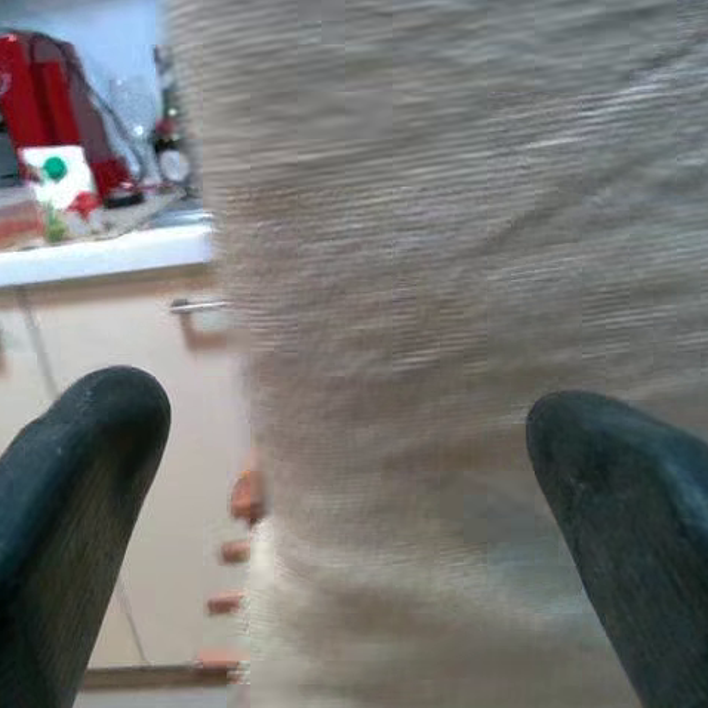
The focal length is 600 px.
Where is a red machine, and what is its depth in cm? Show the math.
Position in the image: (19, 74)
Opposite edges: (20, 150), (83, 72)
Apparent size = sqrt((83 - 20)^2 + (150 - 72)^2) = 100 px
Real size ≈ 15.0 cm
Depth = focal length * real size / apparent size = 600 * 15.0 / 100 = 90.0 cm
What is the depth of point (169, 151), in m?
0.922
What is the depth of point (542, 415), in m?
0.097
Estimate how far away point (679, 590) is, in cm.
6.4
